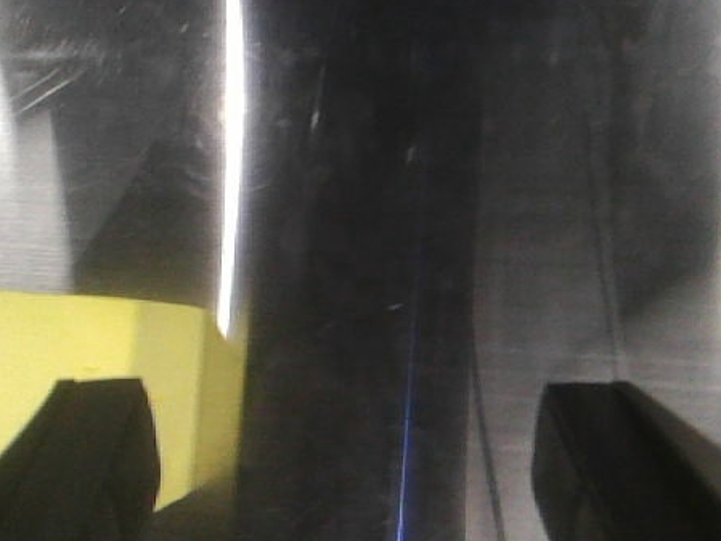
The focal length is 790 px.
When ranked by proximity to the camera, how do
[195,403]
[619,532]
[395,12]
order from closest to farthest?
[619,532]
[195,403]
[395,12]

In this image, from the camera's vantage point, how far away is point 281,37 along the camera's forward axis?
28.8cm

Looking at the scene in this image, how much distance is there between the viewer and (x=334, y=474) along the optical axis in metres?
0.271

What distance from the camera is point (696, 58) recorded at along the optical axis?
26.9 centimetres

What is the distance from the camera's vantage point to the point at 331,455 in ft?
0.892

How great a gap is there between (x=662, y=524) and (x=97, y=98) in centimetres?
26.1

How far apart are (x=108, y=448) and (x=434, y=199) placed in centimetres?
19.3

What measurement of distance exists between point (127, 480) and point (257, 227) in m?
0.186

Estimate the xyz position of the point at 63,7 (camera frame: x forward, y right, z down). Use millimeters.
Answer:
(300, -115, -102)

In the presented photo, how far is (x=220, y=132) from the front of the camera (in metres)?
0.287

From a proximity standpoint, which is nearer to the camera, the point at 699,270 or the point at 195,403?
the point at 195,403

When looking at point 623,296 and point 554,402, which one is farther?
point 623,296

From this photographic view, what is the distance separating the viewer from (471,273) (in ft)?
0.890

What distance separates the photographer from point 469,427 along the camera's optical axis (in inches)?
10.51

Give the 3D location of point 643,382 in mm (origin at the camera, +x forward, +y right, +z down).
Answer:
(262, 90, 36)

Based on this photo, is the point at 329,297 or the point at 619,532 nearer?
the point at 619,532

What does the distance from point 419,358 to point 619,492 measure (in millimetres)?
178

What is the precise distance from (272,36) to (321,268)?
8.9cm

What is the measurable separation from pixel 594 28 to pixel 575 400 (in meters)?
0.200

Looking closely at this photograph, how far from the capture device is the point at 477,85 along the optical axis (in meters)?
0.277

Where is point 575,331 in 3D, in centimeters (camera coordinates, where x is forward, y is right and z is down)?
(26.6, 7.0, 2.0)

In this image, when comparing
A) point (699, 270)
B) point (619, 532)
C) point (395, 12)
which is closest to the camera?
point (619, 532)

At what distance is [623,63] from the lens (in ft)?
0.891
